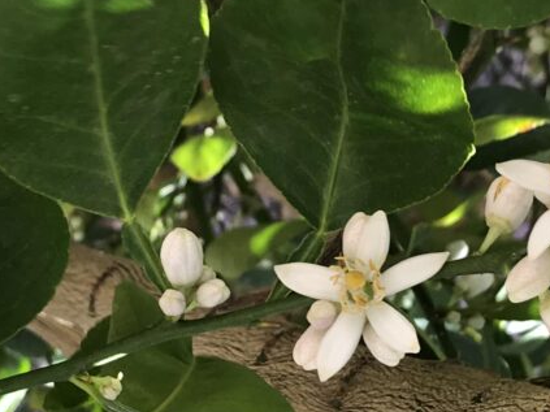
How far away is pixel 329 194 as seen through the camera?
0.28 meters

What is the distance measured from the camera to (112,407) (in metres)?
0.27

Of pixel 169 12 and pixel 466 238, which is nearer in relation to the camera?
pixel 169 12

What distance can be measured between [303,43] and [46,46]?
6cm

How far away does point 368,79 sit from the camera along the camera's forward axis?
0.27m

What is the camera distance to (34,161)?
267 mm

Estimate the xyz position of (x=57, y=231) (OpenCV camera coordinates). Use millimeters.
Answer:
(-64, 8, 302)

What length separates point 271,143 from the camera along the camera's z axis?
28 centimetres

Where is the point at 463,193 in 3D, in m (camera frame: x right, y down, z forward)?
(0.14, -0.01, 0.77)

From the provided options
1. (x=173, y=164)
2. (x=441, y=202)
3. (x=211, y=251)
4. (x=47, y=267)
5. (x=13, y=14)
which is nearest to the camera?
(x=13, y=14)

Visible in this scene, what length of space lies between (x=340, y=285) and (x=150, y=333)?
2.1 inches

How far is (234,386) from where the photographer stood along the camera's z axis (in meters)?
0.29

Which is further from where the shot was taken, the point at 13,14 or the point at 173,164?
the point at 173,164

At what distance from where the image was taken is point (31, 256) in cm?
30

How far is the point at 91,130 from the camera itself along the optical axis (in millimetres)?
269

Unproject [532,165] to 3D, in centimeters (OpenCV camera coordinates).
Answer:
(7, -1, 26)

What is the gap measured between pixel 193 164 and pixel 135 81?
1.37 feet

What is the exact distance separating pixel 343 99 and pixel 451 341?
10.9 inches

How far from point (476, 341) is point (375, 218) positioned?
1.04 ft

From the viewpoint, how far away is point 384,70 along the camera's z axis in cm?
26

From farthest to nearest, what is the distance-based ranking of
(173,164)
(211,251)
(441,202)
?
(173,164)
(211,251)
(441,202)

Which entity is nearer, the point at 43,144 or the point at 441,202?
the point at 43,144

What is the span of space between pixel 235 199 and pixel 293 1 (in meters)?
0.78
